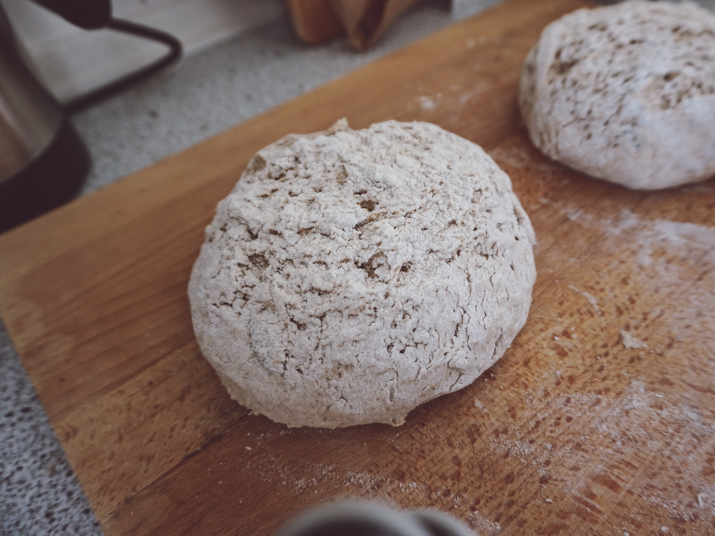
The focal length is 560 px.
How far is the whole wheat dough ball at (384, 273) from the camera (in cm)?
27.4
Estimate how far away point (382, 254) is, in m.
0.238
